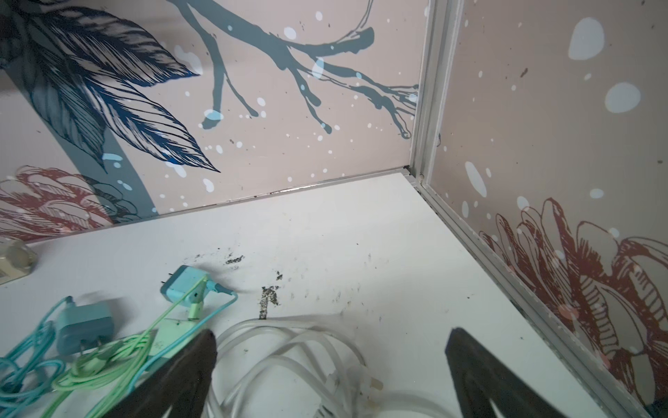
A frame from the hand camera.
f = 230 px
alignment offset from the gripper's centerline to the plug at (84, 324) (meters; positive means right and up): -0.267, -0.135
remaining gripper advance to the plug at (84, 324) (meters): 0.113
